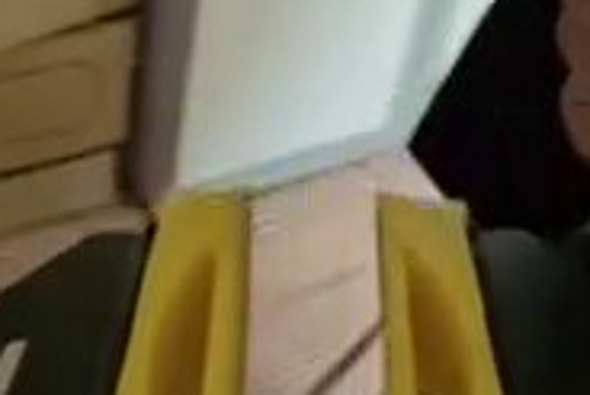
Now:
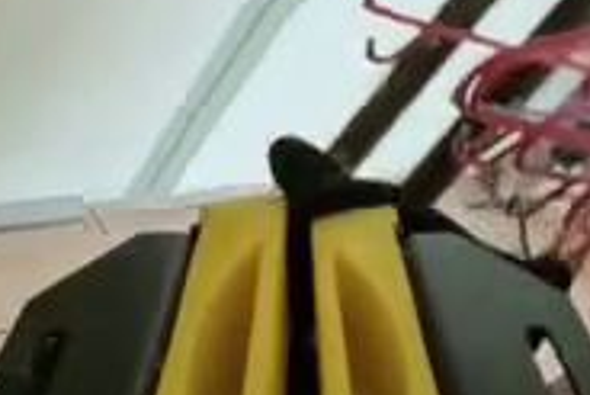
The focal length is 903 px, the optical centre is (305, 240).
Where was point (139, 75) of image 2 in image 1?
[370, 6]
